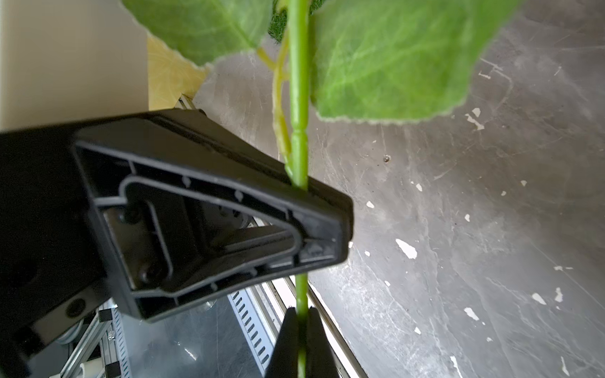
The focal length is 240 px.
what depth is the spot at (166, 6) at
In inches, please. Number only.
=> 2.4
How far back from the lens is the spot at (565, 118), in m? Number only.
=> 0.223
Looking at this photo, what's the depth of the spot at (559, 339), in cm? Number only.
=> 20.4
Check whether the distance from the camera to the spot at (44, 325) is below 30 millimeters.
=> no
